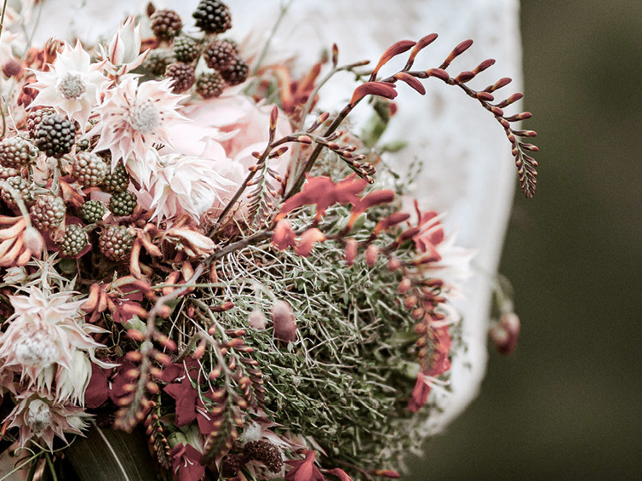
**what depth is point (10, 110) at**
54.3 centimetres.

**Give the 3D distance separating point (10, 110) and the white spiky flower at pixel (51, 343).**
12.9 centimetres.

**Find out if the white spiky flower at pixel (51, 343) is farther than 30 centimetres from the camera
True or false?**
True.

